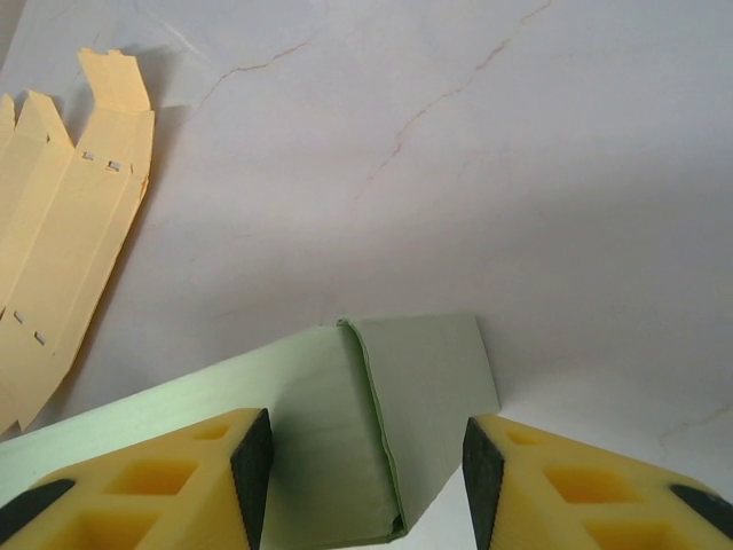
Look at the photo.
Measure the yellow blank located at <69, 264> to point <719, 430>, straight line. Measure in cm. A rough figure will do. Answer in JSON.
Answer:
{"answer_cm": 40}
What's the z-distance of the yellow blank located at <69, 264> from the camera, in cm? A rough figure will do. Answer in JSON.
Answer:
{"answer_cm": 34}
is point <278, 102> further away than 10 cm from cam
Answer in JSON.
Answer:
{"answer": true}
